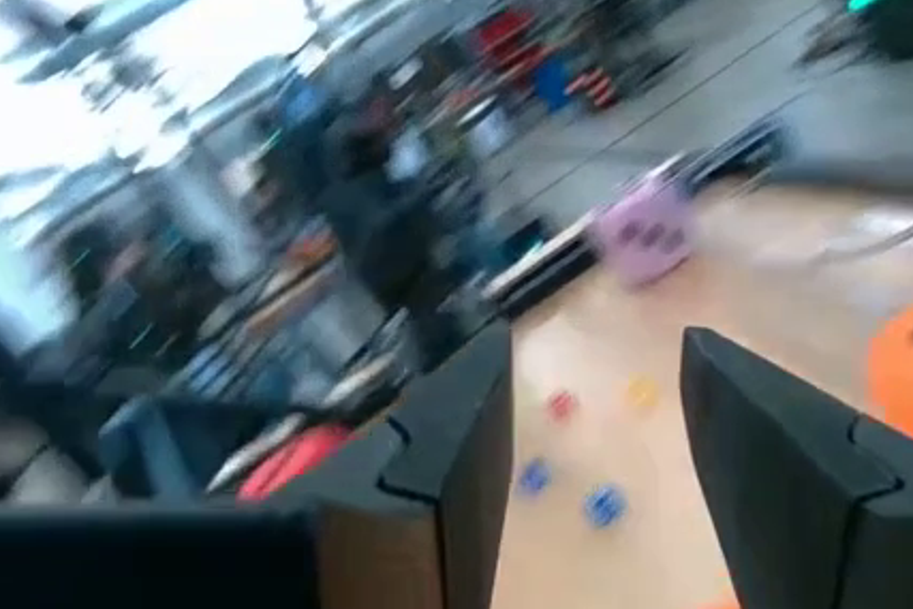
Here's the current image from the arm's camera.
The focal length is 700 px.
For the TCP to aim directly at the small blue die located at [608, 503], the required in-plane correction is 28 mm to the right and 227 mm down.
The approach-axis offset between the TCP and the small blue die located at [608, 503] is 225 mm.
